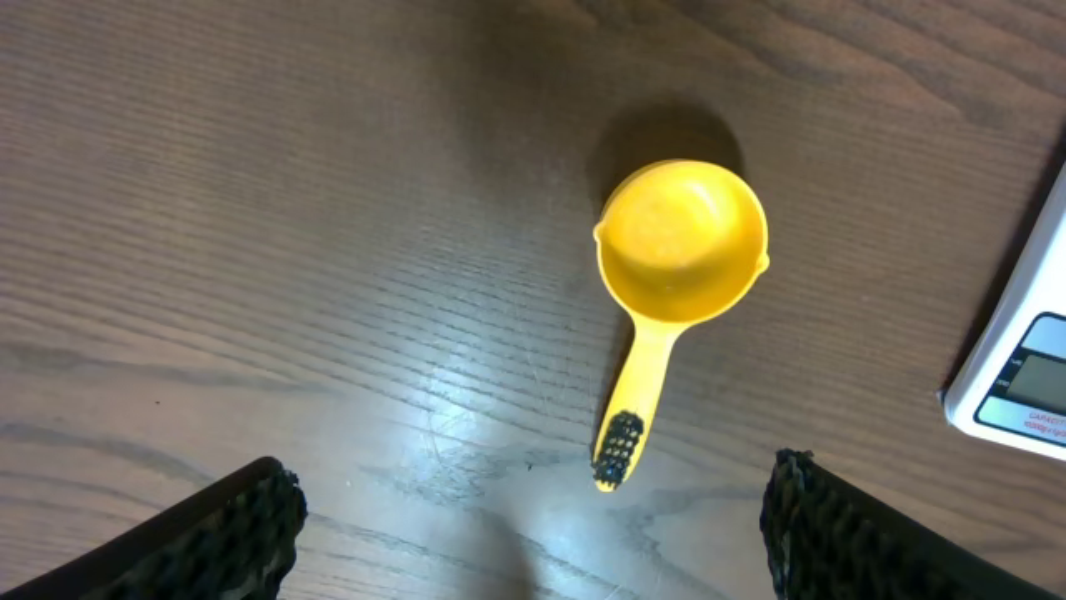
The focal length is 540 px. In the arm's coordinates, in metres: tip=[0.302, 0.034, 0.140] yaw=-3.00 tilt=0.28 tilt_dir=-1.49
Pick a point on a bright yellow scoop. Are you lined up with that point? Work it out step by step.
Bright yellow scoop: pixel (678, 234)
Going straight down, the gripper lands at: (529, 318)
Offset right in the picture ~ 0.063 m
Offset up in the picture ~ 0.038 m
Picture right, in the arm's axes = (cos(yaw), sin(yaw)) = (cos(-3.00), sin(-3.00)) = (-0.990, -0.141)
Picture up, in the arm's axes = (-sin(yaw), cos(yaw)) = (0.141, -0.990)
Move = offset right * picture right + offset up * picture up = 0.063 * (-0.990, -0.141) + 0.038 * (0.141, -0.990) = (-0.057, -0.047) m
New position = tip + move = (0.302, 0.034) + (-0.057, -0.047) = (0.245, -0.013) m
Length of the move = sqrt((-0.057)**2 + (-0.047)**2) = 0.074 m
Lined up (within 0.02 m)? 0.074 >= 0.02, so no
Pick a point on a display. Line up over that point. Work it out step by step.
Display: pixel (1038, 385)
Going straight down, the gripper lands at: (529, 318)
Offset right in the picture ~ 0.220 m
Offset up in the picture ~ -0.023 m
Picture right, in the arm's axes = (cos(yaw), sin(yaw)) = (cos(-3.00), sin(-3.00)) = (-0.990, -0.141)
Picture up, in the arm's axes = (-sin(yaw), cos(yaw)) = (0.141, -0.990)
Move = offset right * picture right + offset up * picture up = 0.220 * (-0.990, -0.141) + (-0.023) * (0.141, -0.990) = (-0.221, -0.008) m
New position = tip + move = (0.302, 0.034) + (-0.221, -0.008) = (0.081, 0.026) m
Length of the move = sqrt((-0.221)**2 + (-0.008)**2) = 0.221 m
Lined up before the move (within 0.02 m)? 0.221 >= 0.02, so no
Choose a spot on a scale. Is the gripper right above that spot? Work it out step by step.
Scale: pixel (1005, 399)
Going straight down, the gripper lands at: (529, 318)
Offset right in the picture ~ 0.208 m
Offset up in the picture ~ -0.030 m
Picture right, in the arm's axes = (cos(yaw), sin(yaw)) = (cos(-3.00), sin(-3.00)) = (-0.990, -0.141)
Picture up, in the arm's axes = (-sin(yaw), cos(yaw)) = (0.141, -0.990)
Move = offset right * picture right + offset up * picture up = 0.208 * (-0.990, -0.141) + (-0.030) * (0.141, -0.990) = (-0.210, 0.000) m
New position = tip + move = (0.302, 0.034) + (-0.210, 0.000) = (0.092, 0.034) m
Length of the move = sqrt((-0.210)**2 + 0.000**2) = 0.210 m
Lined up (within 0.02 m)? 0.210 >= 0.02, so no
